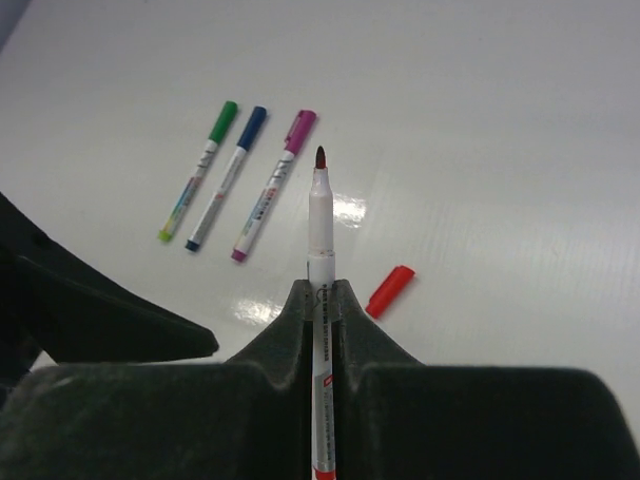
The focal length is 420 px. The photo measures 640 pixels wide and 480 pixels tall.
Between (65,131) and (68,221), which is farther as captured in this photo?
(65,131)

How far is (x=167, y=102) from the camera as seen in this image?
0.431m

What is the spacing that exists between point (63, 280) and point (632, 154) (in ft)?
1.071

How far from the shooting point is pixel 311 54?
15.20 inches

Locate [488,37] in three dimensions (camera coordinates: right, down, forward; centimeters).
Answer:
(13.5, -16.2, 32.8)

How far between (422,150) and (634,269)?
0.158 metres

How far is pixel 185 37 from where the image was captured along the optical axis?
0.457 metres

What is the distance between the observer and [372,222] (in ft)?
1.016

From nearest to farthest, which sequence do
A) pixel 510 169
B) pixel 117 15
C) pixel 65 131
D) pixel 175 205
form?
1. pixel 510 169
2. pixel 175 205
3. pixel 65 131
4. pixel 117 15

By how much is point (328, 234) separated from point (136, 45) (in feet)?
1.516

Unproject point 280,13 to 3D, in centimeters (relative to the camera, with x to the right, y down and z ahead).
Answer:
(-3.9, -22.9, 41.9)

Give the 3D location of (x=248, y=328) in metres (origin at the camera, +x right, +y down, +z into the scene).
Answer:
(-0.054, 0.067, 0.315)

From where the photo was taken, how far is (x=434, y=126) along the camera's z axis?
31.8 centimetres

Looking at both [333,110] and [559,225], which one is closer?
[559,225]

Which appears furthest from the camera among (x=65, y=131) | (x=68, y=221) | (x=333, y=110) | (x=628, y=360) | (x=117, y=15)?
(x=117, y=15)

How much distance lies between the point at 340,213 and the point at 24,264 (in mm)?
211

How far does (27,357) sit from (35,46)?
55.4 centimetres

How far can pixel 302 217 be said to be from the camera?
33.1 cm

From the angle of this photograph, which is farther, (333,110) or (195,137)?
(195,137)

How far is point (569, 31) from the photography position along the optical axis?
30.6 centimetres

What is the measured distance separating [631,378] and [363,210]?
0.195 meters

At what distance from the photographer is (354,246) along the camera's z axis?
1.011 ft

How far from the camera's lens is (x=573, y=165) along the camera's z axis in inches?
10.76
